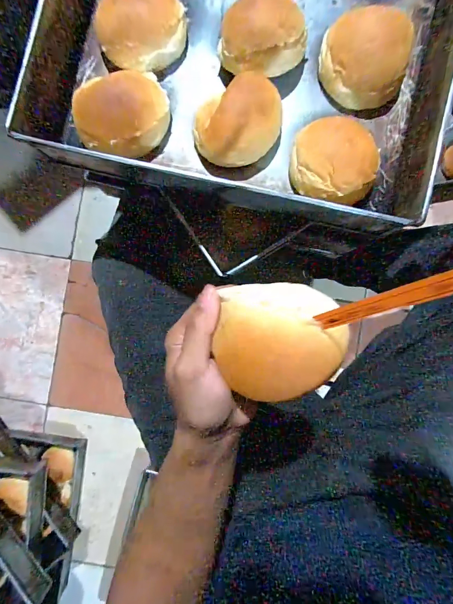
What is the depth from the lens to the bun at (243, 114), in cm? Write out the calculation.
Edge pixels: (240, 73), (240, 167)
True span parallel to the image plane ≈ 10.2 cm
Apparent span = 167 − 73 = 94 px
Focal length ≈ 320 px
Distance = focal length × true span ÷ apparent span = 320 × 10.2 ÷ 94 = 34.7 cm
